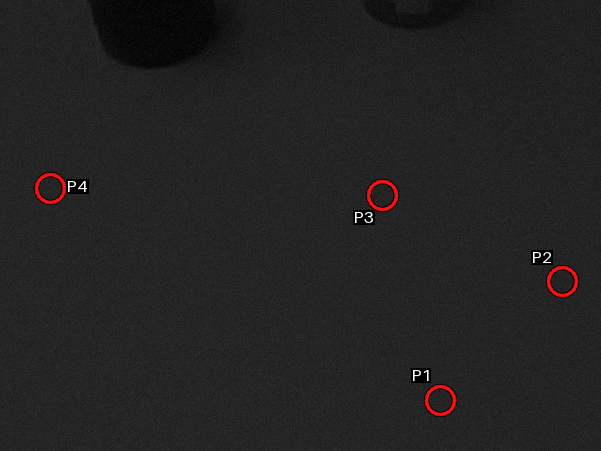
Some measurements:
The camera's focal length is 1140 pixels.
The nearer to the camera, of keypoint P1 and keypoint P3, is keypoint P1.
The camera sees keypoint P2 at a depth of 0.451 metres.
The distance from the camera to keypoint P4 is 0.505 metres.
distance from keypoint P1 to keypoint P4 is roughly 0.201 metres
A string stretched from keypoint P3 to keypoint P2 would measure 0.085 metres.
